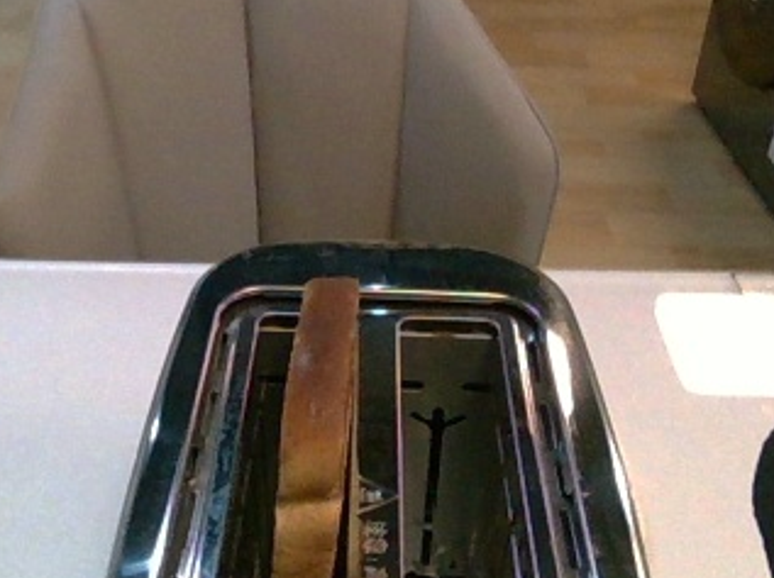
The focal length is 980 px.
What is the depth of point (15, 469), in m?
0.57
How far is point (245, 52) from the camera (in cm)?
91.0
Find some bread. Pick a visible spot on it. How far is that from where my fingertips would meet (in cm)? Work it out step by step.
Where the fingertips would meet: at (349, 453), depth ≈ 10.0 cm
Bread: at (325, 359), depth ≈ 30.0 cm
Ahead = object depth - fingertip depth = 30.0 - 10.0 = 20.0 cm
Right of the fingertips ≈ 0.8 cm
Down from the fingertips ≈ 1.6 cm
Distance = √(ahead² + right² + down²) = √(20.0² + 0.8² + 1.6²) = 20.1 cm
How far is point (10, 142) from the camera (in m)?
0.81
